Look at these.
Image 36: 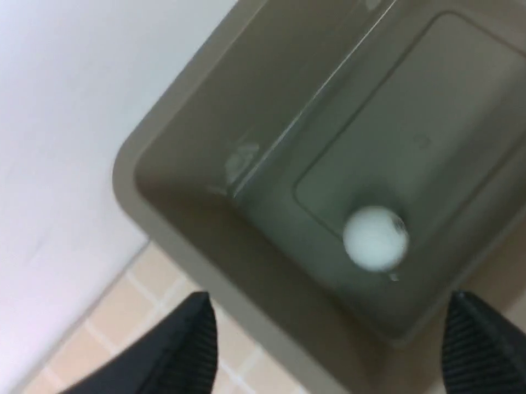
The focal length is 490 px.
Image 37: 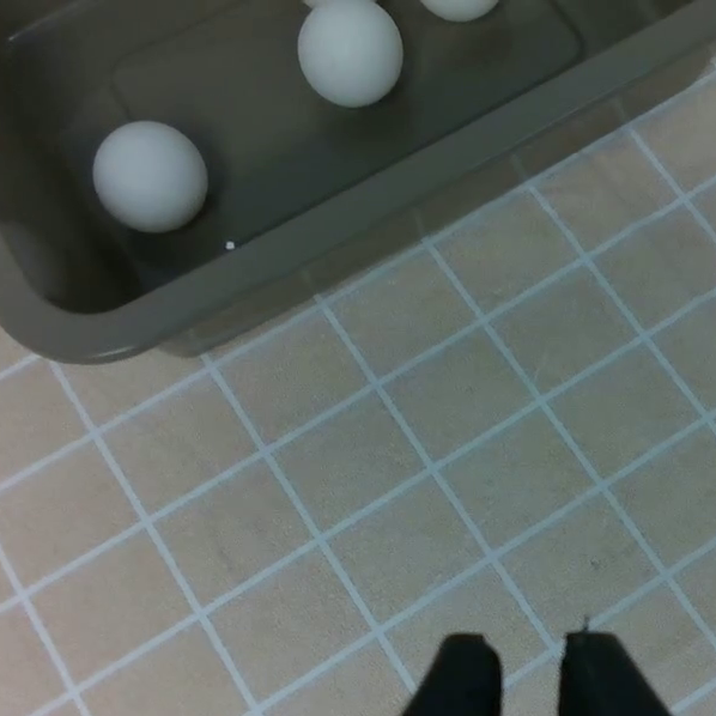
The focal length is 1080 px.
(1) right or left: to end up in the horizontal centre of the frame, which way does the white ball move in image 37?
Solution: right
